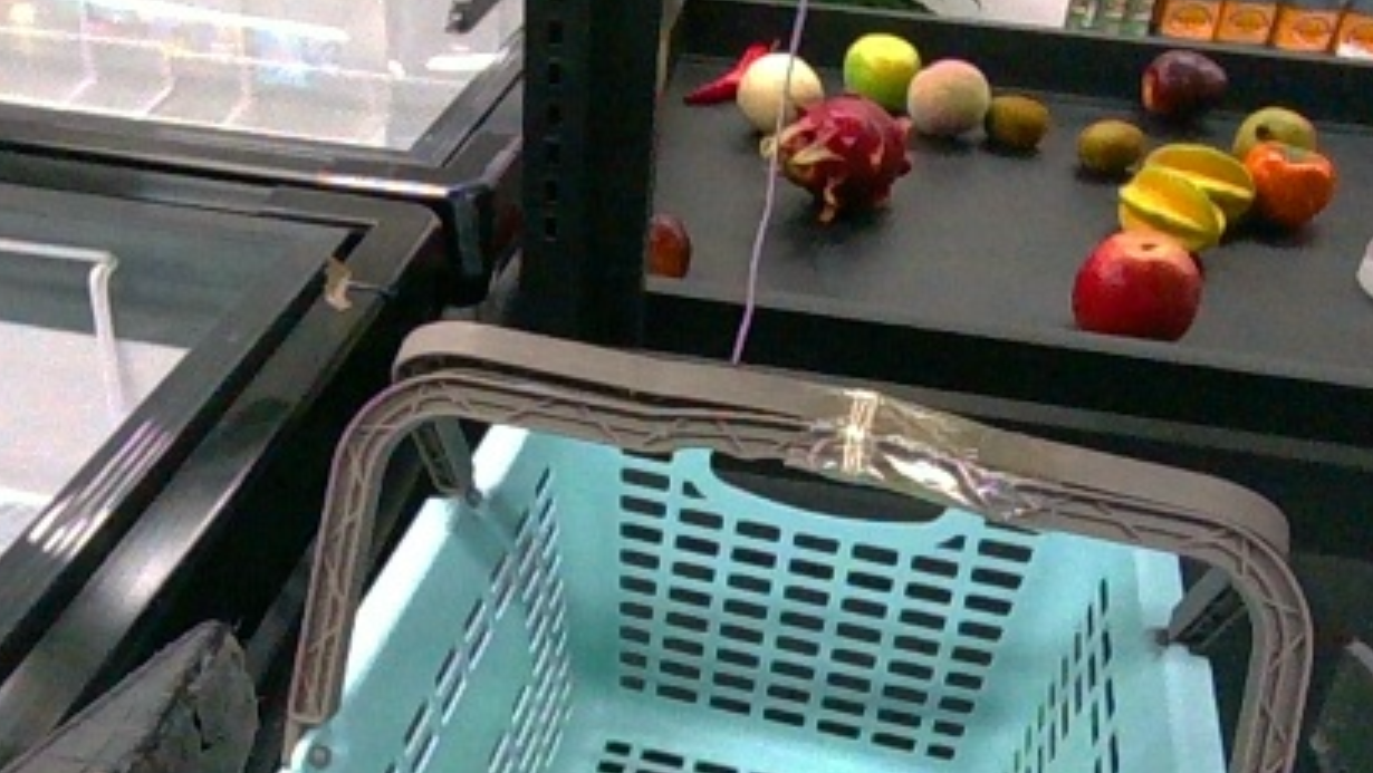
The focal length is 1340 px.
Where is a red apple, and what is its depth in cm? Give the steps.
Pixel: (1136, 286)
Opposite edges: (1077, 278), (1200, 290)
Size in pixels = √((1200 − 1077)² + (290 − 278)²) = 124 px
Actual size ≈ 9.5 cm
Distance = focal length × actual size / size in pixels = 1340 × 9.5 / 124 = 102.7 cm
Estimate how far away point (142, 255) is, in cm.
81.9
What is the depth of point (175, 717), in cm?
8.6
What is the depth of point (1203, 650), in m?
0.477
